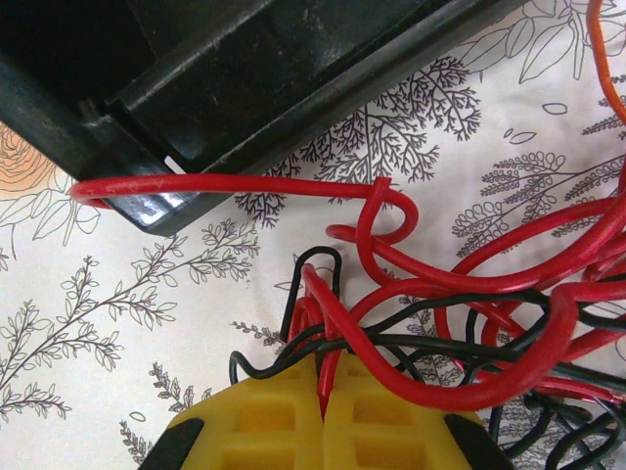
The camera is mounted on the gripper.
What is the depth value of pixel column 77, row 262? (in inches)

4.7 inches

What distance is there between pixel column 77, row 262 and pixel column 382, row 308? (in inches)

3.8 inches

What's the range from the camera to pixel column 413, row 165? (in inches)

3.9 inches

